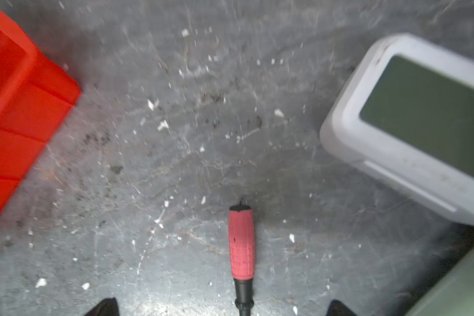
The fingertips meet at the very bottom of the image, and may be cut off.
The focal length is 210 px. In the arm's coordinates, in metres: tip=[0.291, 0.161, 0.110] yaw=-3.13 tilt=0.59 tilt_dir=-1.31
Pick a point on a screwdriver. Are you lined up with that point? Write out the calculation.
Screwdriver: at (242, 245)
Where the gripper would land: (236, 263)
Gap right in the picture ≈ 0.005 m
Gap up in the picture ≈ 0.013 m
Picture right, in the arm's axes = (cos(yaw), sin(yaw)) = (cos(-3.13), sin(-3.13)) = (-1.000, -0.012)
Picture up, in the arm's axes = (-sin(yaw), cos(yaw)) = (0.012, -1.000)
Move = gap right × picture right + gap up × picture up = 0.005 × (-1.000, -0.012) + 0.013 × (0.012, -1.000) = (-0.005, -0.013) m
New position = tip + move = (0.291, 0.161) + (-0.005, -0.013) = (0.286, 0.148) m
Length of the move = √((-0.005)² + (-0.013)²) = 0.014 m
Lined up (within 0.02 m)? 0.014 < 0.02, so yes
